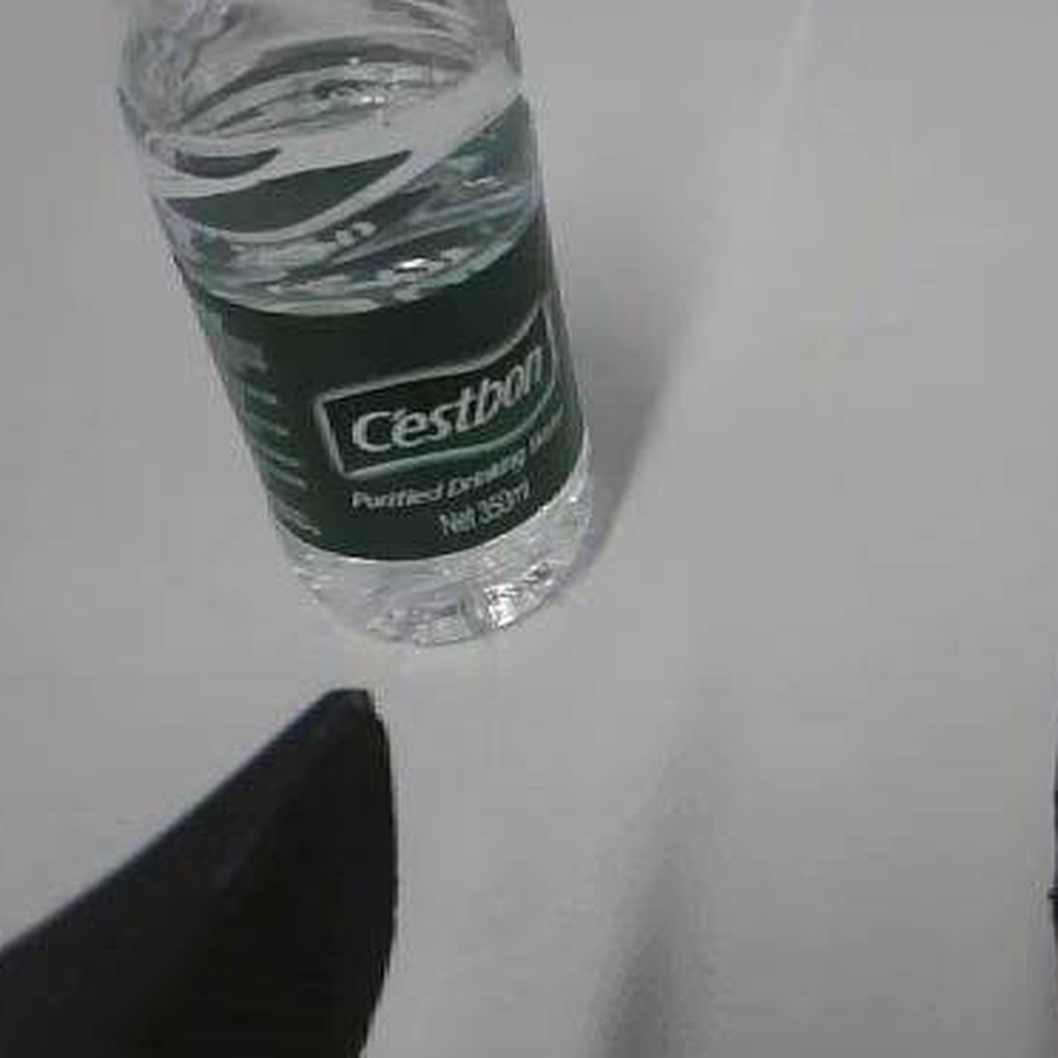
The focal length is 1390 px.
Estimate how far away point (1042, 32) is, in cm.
43.8
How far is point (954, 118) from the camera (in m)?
0.40
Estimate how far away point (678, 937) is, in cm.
21.9
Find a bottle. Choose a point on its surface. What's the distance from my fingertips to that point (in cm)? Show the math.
Where the fingertips would meet: at (724, 759), depth ≈ 12.1 cm
Bottle: at (365, 308), depth ≈ 21.2 cm
Forward = object depth − fingertip depth = 21.2 − 12.1 = 9.1 cm
Right of the fingertips ≈ -5.5 cm
Down from the fingertips ≈ -4.9 cm
Total distance = √(forward² + right² + down²) = √(9.1² + (-5.5)² + (-4.9)²) = 11.7 cm
